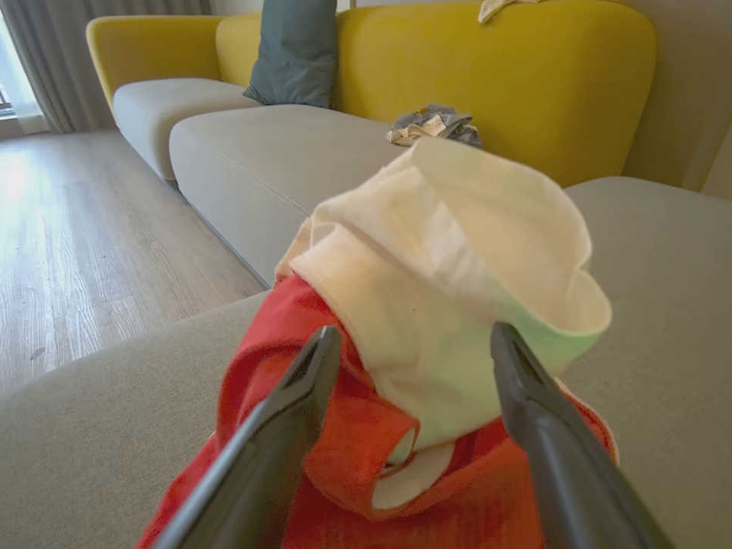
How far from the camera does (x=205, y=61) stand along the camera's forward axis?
7.064ft

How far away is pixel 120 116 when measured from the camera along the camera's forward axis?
1922 mm

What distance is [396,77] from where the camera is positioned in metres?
1.065

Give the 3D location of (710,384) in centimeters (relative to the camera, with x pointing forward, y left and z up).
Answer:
(26.3, -27.1, -8.8)

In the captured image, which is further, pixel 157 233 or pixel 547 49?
pixel 157 233

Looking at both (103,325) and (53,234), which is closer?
(103,325)

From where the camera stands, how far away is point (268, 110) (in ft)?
4.068

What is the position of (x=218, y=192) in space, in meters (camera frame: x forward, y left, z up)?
(0.971, 0.358, 0.201)

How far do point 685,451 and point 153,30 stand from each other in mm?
2595

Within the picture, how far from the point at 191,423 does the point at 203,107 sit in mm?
1388

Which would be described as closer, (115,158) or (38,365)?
(38,365)

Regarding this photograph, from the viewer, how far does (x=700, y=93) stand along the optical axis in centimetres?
68.3

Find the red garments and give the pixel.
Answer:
(336, 457)

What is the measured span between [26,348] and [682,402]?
1.167 m

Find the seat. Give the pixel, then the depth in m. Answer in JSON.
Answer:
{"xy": [724, 343], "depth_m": 0.297}

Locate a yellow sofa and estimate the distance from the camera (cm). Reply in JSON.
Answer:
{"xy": [497, 75], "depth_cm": 80.2}

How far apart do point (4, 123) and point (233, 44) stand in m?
1.720

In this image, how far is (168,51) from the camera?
6.812 ft

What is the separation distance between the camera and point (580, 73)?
0.670 meters

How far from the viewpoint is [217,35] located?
6.869ft
